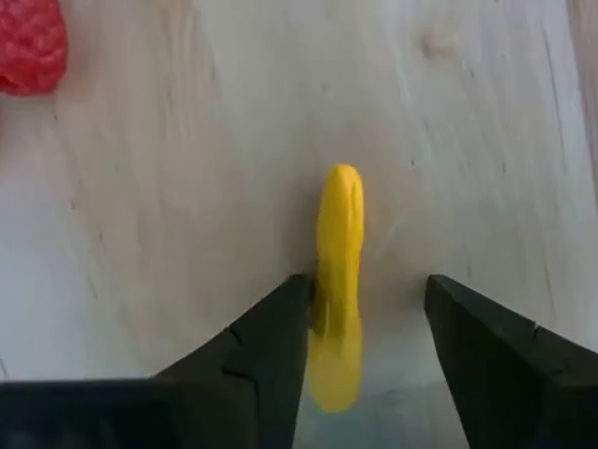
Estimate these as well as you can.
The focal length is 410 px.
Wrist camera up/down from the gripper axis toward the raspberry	up
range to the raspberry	8.2 centimeters
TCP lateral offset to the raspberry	left 7.8 centimeters
